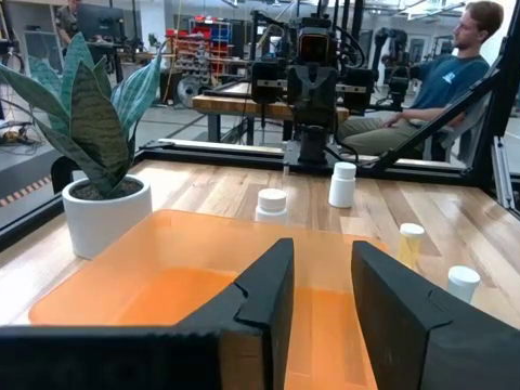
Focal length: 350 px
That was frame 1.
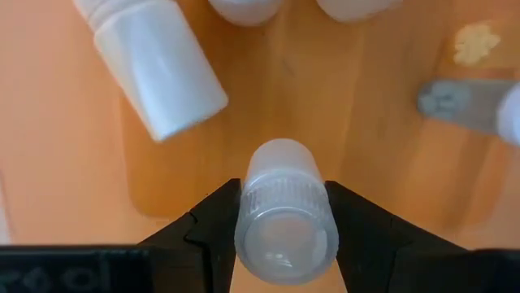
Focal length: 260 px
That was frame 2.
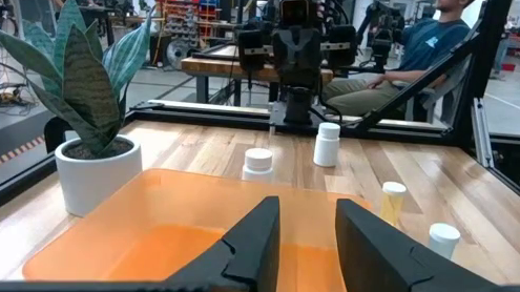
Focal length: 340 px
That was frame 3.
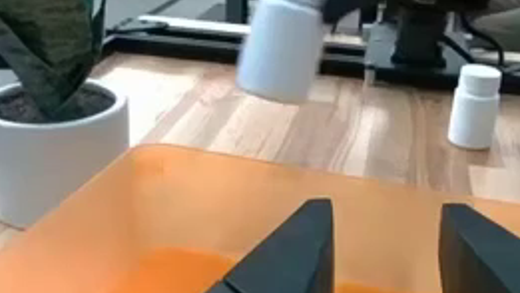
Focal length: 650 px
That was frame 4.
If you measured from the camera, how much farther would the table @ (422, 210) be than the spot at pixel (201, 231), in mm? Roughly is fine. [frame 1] 188 millimeters.
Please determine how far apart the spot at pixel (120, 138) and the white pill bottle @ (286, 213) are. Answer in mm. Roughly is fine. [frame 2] 124 millimeters.
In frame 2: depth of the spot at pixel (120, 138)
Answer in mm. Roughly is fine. 159 millimeters.
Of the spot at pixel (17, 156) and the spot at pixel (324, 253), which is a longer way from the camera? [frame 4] The spot at pixel (17, 156).
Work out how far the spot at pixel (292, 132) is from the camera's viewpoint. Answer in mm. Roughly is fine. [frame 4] 606 millimeters.
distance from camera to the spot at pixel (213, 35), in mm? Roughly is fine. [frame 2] 144 millimeters.
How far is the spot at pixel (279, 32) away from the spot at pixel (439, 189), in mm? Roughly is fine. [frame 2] 141 millimeters.
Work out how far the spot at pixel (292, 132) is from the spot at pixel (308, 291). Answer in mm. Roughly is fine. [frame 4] 532 millimeters.
